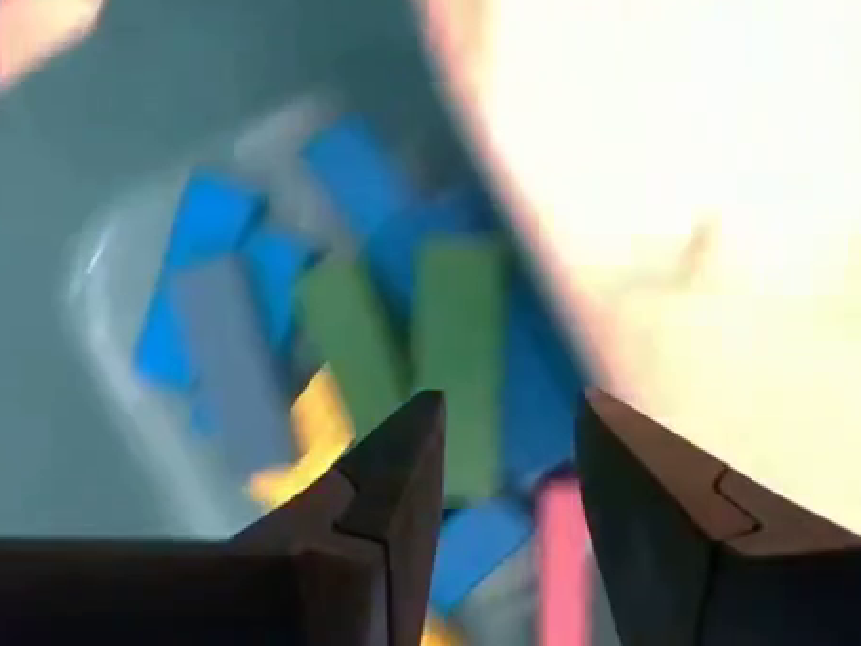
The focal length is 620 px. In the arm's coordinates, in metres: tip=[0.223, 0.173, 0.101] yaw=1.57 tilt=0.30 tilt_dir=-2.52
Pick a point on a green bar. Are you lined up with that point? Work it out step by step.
Green bar: pixel (347, 330)
Spot straight below the gripper: (537, 325)
Offset right in the image ≈ -0.064 m
Offset up in the image ≈ -0.001 m
Image right, in the arm's axes = (cos(yaw), sin(yaw)) = (cos(1.57), sin(1.57)) = (0.001, 1.000)
Image up, in the arm's axes = (-sin(yaw), cos(yaw)) = (-1.000, 0.001)
Move = offset right × image right + offset up × image up = -0.064 × (0.001, 1.000) + (-0.001) × (-1.000, 0.001) = (0.001, -0.064) m
Goal = tip + move = (0.223, 0.173) + (0.001, -0.064) = (0.224, 0.109) m
Length of the move = √(0.001² + (-0.064)²) = 0.064 m
Lined up (within 0.02 m)? 0.064 ≥ 0.02, so no
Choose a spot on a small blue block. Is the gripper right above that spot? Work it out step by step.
Small blue block: pixel (488, 530)
Spot straight below the gripper: (537, 325)
Offset right in the image ≈ -0.016 m
Offset up in the image ≈ -0.073 m
Image right, in the arm's axes = (cos(yaw), sin(yaw)) = (cos(1.57), sin(1.57)) = (0.001, 1.000)
Image up, in the arm's axes = (-sin(yaw), cos(yaw)) = (-1.000, 0.001)
Move = offset right × image right + offset up × image up = -0.016 × (0.001, 1.000) + (-0.073) × (-1.000, 0.001) = (0.073, -0.016) m
Goal = tip + move = (0.223, 0.173) + (0.073, -0.016) = (0.296, 0.157) m
Length of the move = √(0.073² + (-0.016)²) = 0.075 m
Lined up (within 0.02 m)? 0.075 ≥ 0.02, so no
